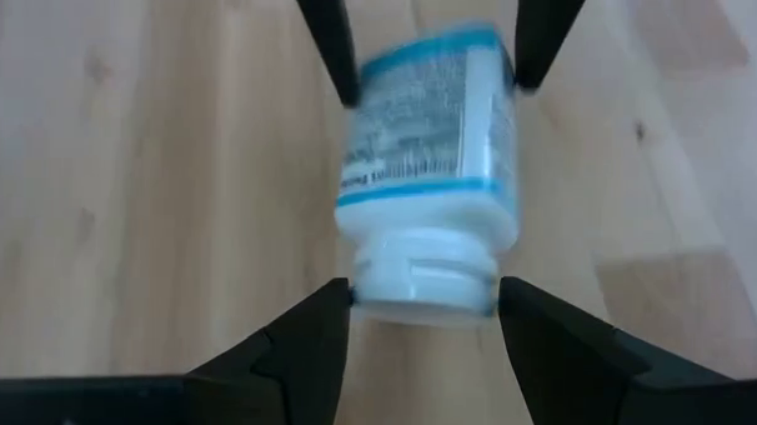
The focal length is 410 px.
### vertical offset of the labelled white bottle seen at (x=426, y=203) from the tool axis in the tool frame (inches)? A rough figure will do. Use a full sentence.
Seen from the wrist camera, the labelled white bottle seen at (x=426, y=203) sits off the gripper axis vertically, at 1 in up.

